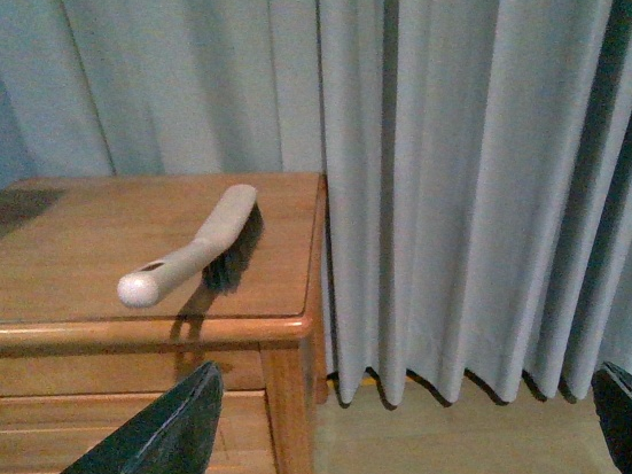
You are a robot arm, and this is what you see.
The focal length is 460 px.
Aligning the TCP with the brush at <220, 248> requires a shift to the left.
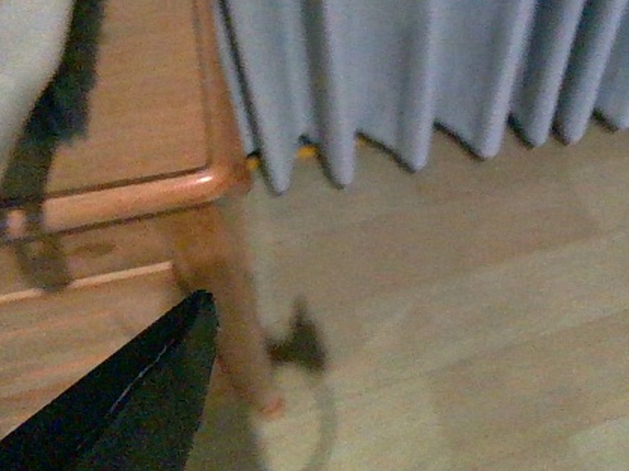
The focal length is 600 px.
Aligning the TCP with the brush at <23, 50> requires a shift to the left.
